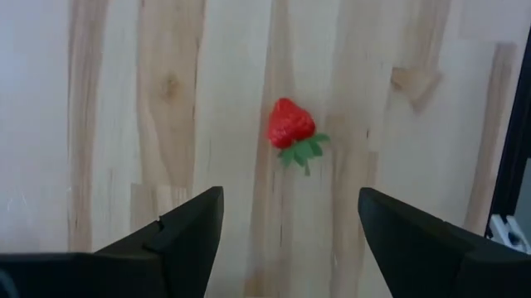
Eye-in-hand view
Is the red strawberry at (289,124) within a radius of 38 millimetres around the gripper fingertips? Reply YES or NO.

NO

